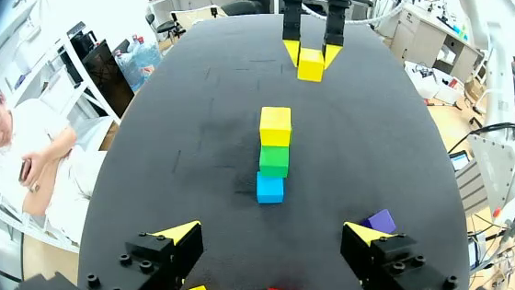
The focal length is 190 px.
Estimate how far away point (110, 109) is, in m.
1.181
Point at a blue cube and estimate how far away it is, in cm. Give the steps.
Location: (268, 187)
Edge pixels: (257, 187), (283, 187)
Apparent size = 283 − 257 = 26 px
Real size ≈ 3.0 cm
Depth = focal length × real size / apparent size = 190 × 3.0 / 26 = 21.9 cm
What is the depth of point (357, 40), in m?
0.479
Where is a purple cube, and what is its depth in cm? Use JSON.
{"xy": [382, 223], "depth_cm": 19.0}
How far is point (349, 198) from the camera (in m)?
0.239
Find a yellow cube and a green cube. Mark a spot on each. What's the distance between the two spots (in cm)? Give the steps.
Yellow cube: at (275, 118), depth ≈ 19.6 cm
Green cube: at (273, 156), depth ≈ 20.5 cm
Gap in the image plane ≈ 4.0 cm
Depth gap = 20.5 − 19.6 = 0.9 cm
Total distance = √(gap in the image plane² + depth gap²) = √(4.0² + 0.9²) = 4.1 cm
